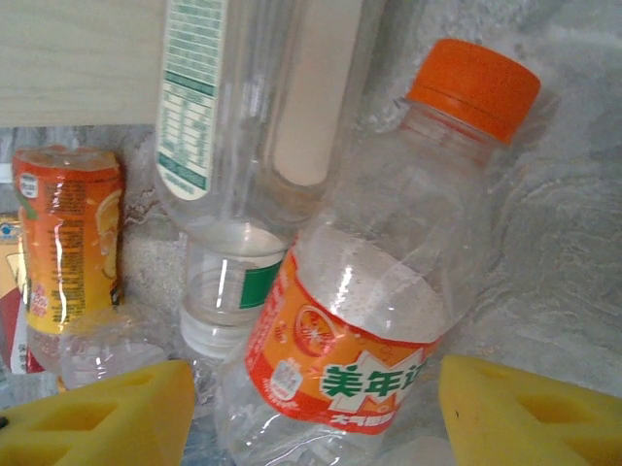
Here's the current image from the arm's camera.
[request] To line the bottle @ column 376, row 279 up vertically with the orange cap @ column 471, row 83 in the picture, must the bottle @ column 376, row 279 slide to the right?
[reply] Yes
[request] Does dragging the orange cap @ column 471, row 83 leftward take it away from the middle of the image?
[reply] No
